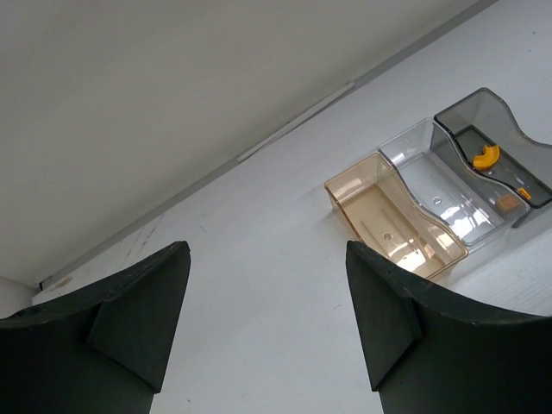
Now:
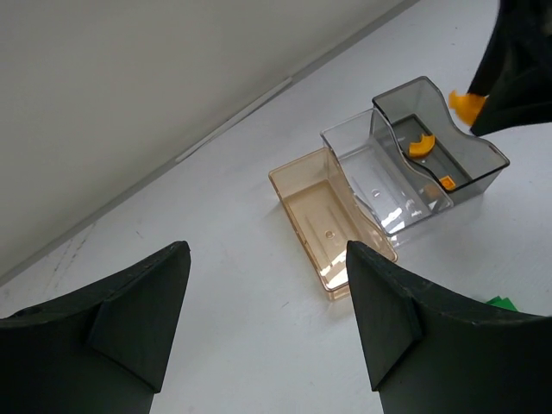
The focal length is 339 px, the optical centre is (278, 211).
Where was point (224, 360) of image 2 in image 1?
[277, 351]
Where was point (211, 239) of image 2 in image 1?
[269, 237]
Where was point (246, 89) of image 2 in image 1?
[308, 93]
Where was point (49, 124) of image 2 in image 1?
[133, 125]
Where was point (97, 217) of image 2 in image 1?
[165, 209]
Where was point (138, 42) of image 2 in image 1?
[215, 51]
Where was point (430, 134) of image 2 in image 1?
[494, 144]
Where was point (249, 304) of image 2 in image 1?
[303, 301]
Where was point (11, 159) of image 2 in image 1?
[100, 155]
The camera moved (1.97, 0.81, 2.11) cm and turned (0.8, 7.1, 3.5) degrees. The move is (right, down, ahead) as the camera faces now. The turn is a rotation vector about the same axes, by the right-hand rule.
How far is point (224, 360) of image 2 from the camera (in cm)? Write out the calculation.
Same point in image 1: (277, 351)
Lens distortion: small
Corrected for the turn = (277, 351) rotated by (-0.8, -7.1, -3.5) degrees = (244, 359)
Disparity in x = 244 - 224 = 20 px
Pixels from centre = 244 - 278 = -34 px
Depth = (focal length * move right - pixels from centre * move ahead) / disparity = (339 * 1.97 - (-34) * 2.11) / 20 = (667.83 - (-71.74)) / 20 = 739.57 / 20 = 37.0 cm
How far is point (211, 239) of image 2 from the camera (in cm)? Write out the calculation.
Same point in image 1: (269, 237)
Lens distortion: small
Corrected for the turn = (269, 237) rotated by (-0.8, -7.1, -3.5) degrees = (228, 244)
Disparity in x = 228 - 211 = 17 px
Pixels from centre = 228 - 278 = -50 px
Depth = (focal length * move right - pixels from centre * move ahead) / disparity = (339 * 1.97 - (-50) * 2.11) / 17 = (667.83 - (-105.5)) / 17 = 773.33 / 17 = 45.5 cm
